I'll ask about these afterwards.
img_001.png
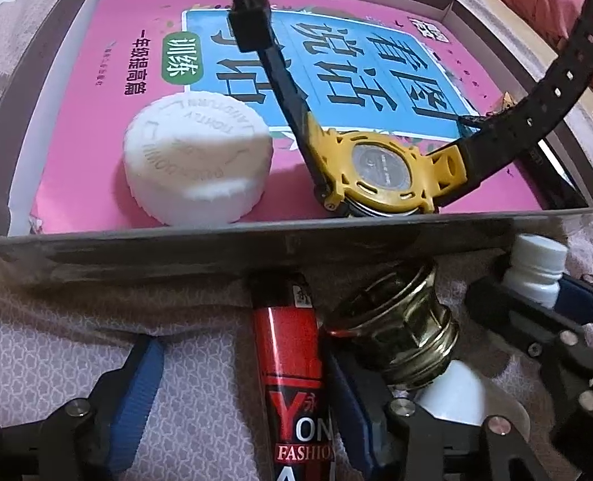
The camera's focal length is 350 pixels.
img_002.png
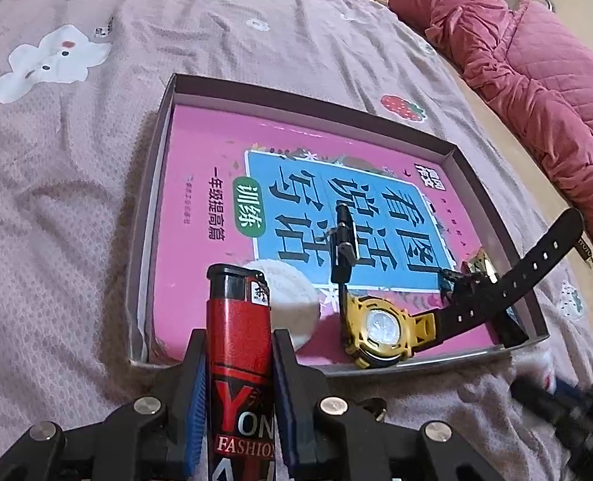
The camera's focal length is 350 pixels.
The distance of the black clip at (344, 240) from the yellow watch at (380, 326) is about 79 millimeters.
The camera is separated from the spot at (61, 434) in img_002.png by 55 millimeters.
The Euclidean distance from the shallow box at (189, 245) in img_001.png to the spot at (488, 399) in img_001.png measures 119 millimeters.
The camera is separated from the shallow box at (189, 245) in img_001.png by 79 millimeters.
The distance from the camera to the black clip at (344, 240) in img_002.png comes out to 123 millimeters.
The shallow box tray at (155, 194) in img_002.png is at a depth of 187 millimeters.
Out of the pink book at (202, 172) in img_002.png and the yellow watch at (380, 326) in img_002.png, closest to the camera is the yellow watch.
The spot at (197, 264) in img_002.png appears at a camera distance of 179 millimeters.
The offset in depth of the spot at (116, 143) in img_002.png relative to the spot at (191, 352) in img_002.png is 110 millimeters.
